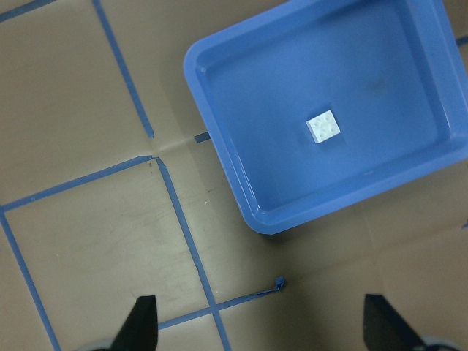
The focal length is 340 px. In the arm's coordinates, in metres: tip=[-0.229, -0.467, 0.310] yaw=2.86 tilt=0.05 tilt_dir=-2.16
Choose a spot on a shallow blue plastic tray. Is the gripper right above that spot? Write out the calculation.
Shallow blue plastic tray: at (377, 62)
Spot straight below the gripper: (244, 205)
Gap right in the picture ~ 0.186 m
Gap up in the picture ~ 0.187 m
Picture right, in the arm's axes = (cos(yaw), sin(yaw)) = (cos(2.86), sin(2.86)) = (-0.961, 0.278)
Picture up, in the arm's axes = (-sin(yaw), cos(yaw)) = (-0.278, -0.961)
Move = gap right * picture right + gap up * picture up = 0.186 * (-0.961, 0.278) + 0.187 * (-0.278, -0.961) = (-0.231, -0.128) m
Target = tip + move = (-0.229, -0.467) + (-0.231, -0.128) = (-0.460, -0.595) m
Length of the move = sqrt((-0.231)**2 + (-0.128)**2) = 0.264 m
Lined up (within 0.02 m)? 0.264 >= 0.02, so no
